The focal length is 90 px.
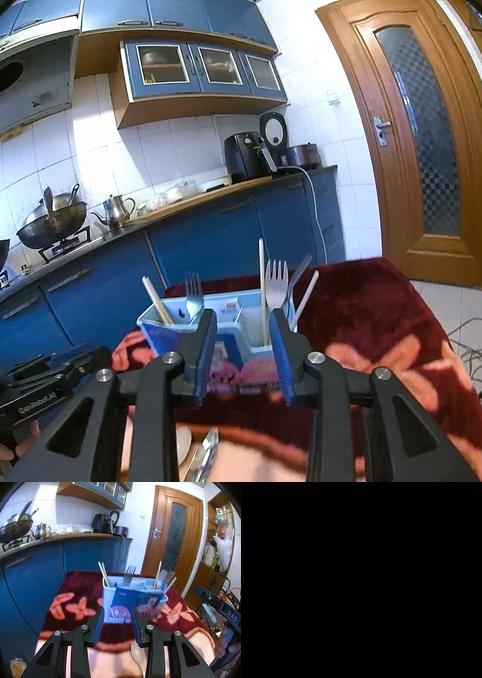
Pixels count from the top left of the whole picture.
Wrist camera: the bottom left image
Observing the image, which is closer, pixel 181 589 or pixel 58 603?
pixel 58 603

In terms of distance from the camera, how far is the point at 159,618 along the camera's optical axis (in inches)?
11.01

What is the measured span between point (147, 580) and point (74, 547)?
1.695ft

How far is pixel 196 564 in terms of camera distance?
107.5cm

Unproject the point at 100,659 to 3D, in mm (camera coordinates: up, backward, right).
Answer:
(-158, -150, -38)

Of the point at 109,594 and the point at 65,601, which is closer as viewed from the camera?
the point at 109,594

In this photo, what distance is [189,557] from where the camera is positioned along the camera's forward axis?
1.110 metres

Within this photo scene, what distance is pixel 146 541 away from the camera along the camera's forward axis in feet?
4.394

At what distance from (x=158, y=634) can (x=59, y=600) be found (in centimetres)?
32.0

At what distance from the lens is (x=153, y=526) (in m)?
1.155

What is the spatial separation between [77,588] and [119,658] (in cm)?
29.6

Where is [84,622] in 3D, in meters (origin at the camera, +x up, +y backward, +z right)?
(-0.101, -0.228, -0.092)

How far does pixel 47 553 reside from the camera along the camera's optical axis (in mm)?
371

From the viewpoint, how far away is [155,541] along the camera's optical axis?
125.6 cm

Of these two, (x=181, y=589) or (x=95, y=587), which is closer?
(x=95, y=587)

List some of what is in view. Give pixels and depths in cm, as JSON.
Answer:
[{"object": "dark red cloth", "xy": [81, 586], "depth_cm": 37.1}, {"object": "fork", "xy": [129, 575], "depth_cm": 24.8}, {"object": "light-blue utensil holder", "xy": [108, 599], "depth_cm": 20.8}, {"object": "pale spoon", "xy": [137, 652], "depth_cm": 16.7}]

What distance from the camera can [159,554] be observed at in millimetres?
1313

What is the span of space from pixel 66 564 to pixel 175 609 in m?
0.660
